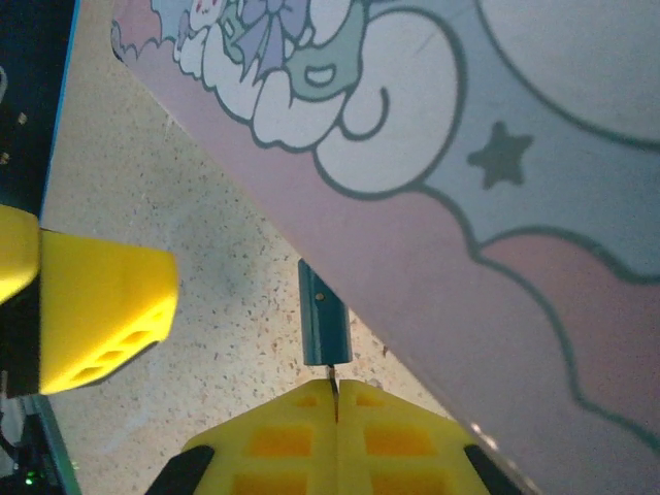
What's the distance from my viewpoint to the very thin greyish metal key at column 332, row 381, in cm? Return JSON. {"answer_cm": 8.9}
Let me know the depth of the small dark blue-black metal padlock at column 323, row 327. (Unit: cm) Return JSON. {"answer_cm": 8.8}
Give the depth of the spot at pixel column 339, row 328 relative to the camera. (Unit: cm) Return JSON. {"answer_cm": 8.9}
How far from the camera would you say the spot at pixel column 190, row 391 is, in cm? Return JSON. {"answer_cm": 21.4}
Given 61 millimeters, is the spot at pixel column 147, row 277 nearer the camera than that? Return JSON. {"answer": false}
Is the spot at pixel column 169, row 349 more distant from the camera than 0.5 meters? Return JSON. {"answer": false}
